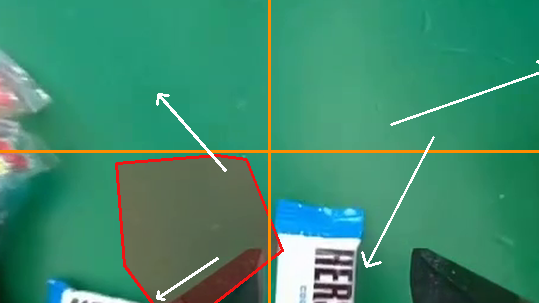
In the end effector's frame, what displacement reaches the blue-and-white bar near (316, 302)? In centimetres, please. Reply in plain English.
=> The blue-and-white bar near (316, 302) is 0.6 centimeters left, 2.6 centimeters down and 2.2 centimeters forward.
